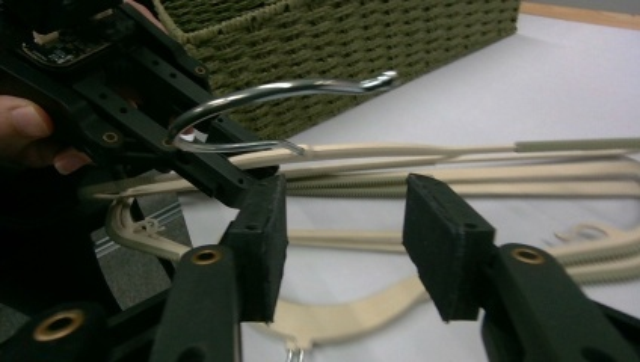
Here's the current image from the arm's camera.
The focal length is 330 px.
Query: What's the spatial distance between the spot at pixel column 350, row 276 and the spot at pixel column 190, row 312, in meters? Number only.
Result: 0.157
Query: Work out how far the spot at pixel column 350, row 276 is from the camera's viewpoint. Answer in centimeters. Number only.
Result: 20.2
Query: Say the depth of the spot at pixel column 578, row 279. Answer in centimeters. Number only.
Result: 16.9
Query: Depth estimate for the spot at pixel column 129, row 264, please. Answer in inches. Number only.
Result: 45.8
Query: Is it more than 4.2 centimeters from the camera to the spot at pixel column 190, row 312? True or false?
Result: True.
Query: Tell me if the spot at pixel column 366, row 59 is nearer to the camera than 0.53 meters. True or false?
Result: True.
